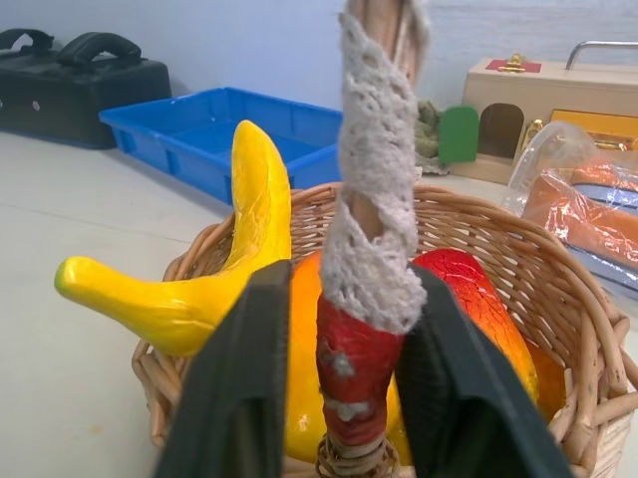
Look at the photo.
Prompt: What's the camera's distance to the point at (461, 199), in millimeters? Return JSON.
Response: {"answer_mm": 233}

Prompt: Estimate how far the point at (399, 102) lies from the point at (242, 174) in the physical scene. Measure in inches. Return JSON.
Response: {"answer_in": 5.7}

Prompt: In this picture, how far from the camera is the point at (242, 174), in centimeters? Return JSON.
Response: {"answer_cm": 20.0}

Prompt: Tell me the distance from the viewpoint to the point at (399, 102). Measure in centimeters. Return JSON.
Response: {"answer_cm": 6.4}

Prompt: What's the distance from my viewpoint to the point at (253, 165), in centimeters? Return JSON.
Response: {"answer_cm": 19.9}

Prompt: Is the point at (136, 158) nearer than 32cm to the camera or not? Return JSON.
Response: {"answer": false}

